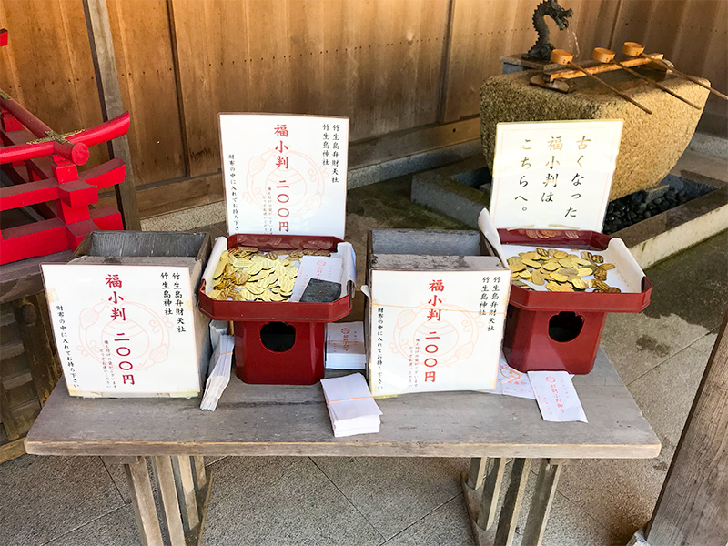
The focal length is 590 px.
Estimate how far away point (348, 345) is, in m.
1.64
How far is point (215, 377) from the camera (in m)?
1.48
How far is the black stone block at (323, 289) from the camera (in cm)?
147.9
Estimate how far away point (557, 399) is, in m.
1.51
